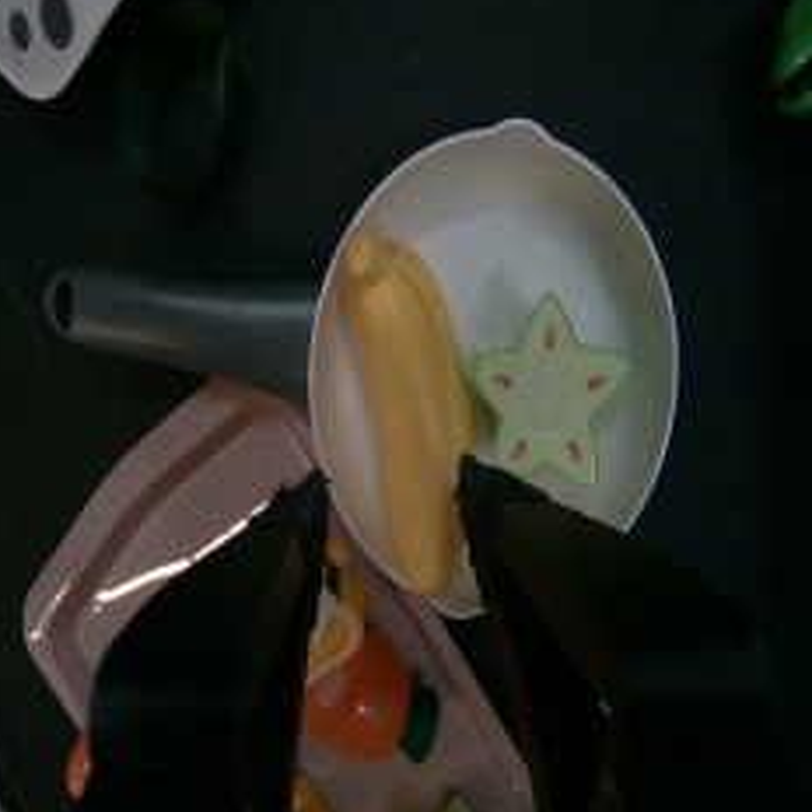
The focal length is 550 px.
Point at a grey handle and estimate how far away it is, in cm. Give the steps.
Pixel: (260, 334)
Edges: (51, 318), (308, 344)
Apparent span = sqrt((308 - 51)^2 + (344 - 318)^2) = 258 px
Real span ≈ 8.7 cm
Depth = focal length * real span / apparent span = 550 * 8.7 / 258 = 18.5 cm
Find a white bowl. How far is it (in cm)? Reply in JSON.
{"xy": [505, 218], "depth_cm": 17.0}
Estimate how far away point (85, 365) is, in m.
0.22
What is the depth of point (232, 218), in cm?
20.6
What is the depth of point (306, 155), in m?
0.20
